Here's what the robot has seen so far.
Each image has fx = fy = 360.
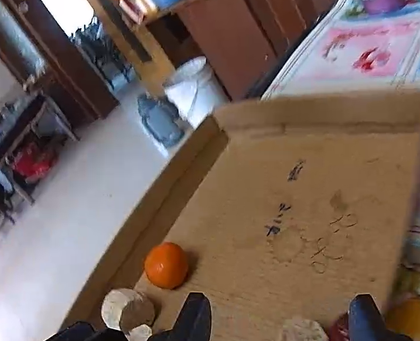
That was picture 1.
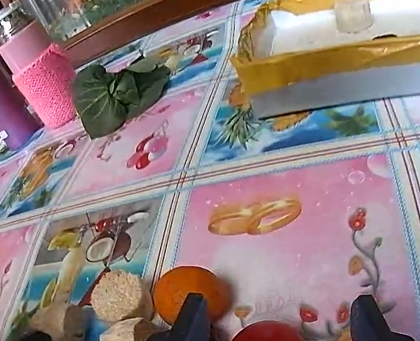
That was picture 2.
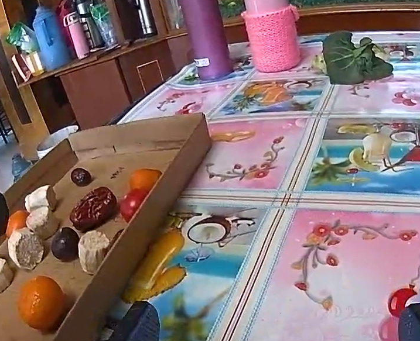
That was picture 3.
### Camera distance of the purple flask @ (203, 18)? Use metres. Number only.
0.56

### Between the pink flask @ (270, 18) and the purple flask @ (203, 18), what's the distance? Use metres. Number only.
0.12

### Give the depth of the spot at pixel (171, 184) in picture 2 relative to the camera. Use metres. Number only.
0.25

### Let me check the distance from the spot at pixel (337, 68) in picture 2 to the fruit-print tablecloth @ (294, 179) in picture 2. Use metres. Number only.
0.08

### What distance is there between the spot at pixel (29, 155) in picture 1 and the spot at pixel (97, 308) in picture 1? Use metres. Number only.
4.00

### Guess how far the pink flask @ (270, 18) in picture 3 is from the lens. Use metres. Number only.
0.51

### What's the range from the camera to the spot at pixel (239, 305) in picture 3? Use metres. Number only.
0.19

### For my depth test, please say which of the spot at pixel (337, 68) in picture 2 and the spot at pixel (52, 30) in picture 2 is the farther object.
spot at pixel (52, 30) in picture 2

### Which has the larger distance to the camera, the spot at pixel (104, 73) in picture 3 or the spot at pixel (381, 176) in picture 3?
spot at pixel (104, 73) in picture 3

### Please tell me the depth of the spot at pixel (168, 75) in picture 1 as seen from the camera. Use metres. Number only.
2.21

